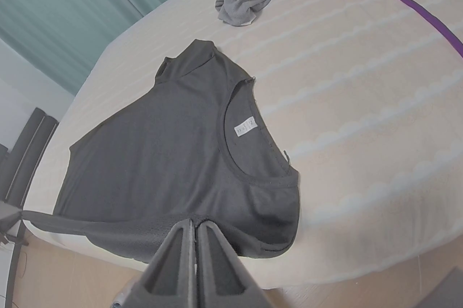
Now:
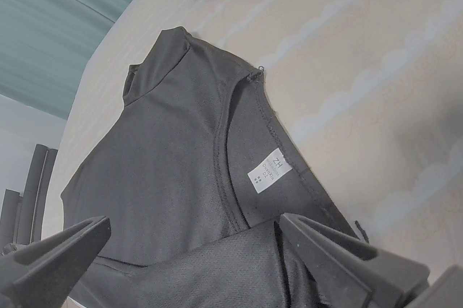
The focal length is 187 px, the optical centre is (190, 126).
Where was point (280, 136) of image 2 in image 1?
[255, 112]
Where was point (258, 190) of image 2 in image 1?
[238, 135]
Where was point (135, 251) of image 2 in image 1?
[146, 177]
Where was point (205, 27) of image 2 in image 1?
[227, 45]
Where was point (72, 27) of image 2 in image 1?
[102, 9]
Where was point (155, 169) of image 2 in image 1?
[175, 125]
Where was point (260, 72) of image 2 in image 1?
[253, 79]
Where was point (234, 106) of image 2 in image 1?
[234, 94]
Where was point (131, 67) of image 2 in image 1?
[166, 58]
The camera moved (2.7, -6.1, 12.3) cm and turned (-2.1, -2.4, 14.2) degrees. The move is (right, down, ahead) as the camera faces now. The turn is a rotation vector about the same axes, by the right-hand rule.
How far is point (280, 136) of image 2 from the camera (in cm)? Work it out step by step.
In image 1: (255, 112)
Lens distortion: too large to triangulate
Depth by eye ≈ 13.0 cm
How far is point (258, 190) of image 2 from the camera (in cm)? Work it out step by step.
In image 1: (238, 135)
Lens distortion: too large to triangulate
Depth by eye ≈ 12.8 cm
